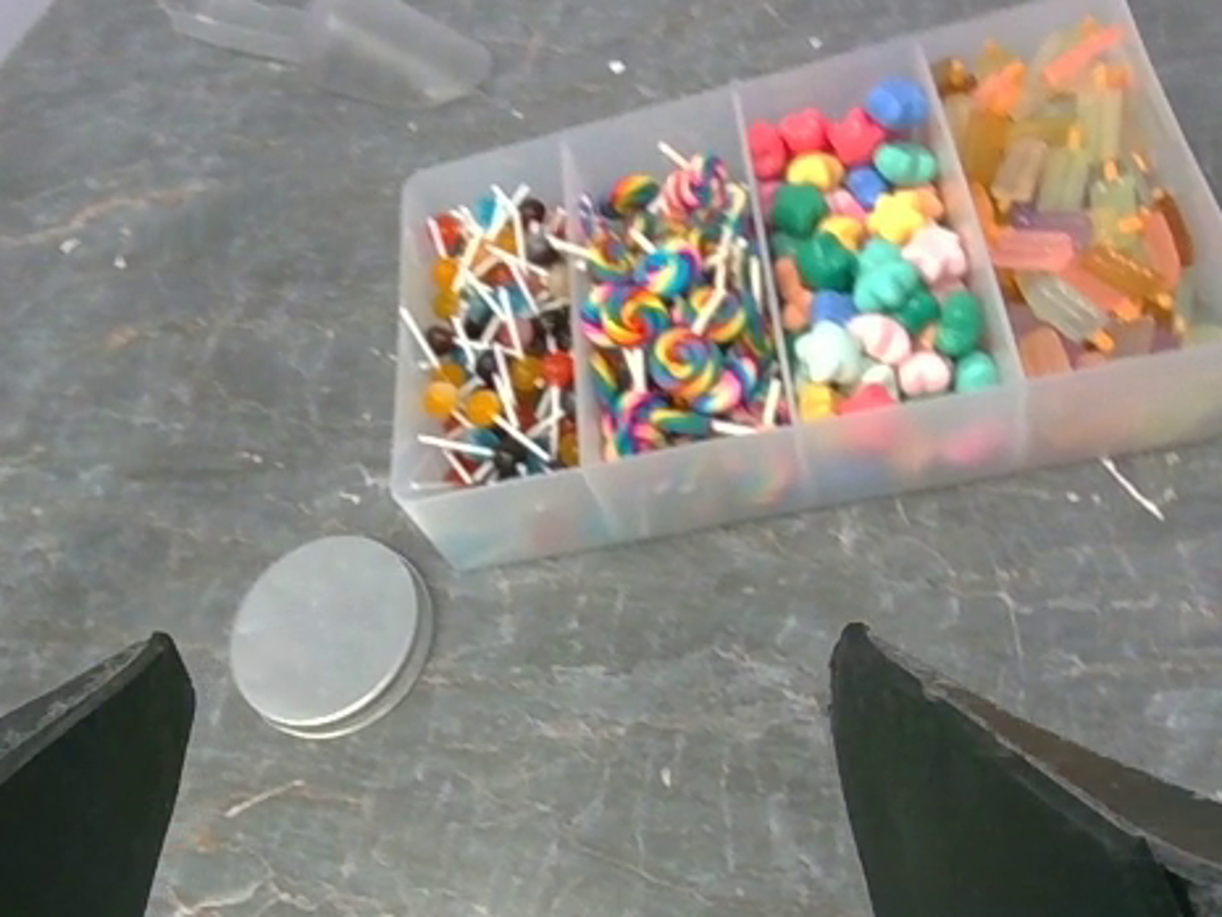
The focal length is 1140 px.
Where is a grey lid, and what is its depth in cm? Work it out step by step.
Location: (332, 613)
Opposite edges: (257, 712), (406, 563)
Size in pixels = sqrt((406 - 257)^2 + (712 - 563)^2) = 211 px
Physical size: about 8.2 cm
Distance from the camera = focal length * physical size / size in pixels = 1140 * 8.2 / 211 = 44.3 cm
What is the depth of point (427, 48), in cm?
60.7
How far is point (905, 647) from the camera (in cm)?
38.4
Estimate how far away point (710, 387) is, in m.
0.415
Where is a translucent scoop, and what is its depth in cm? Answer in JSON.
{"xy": [363, 43], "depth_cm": 64.2}
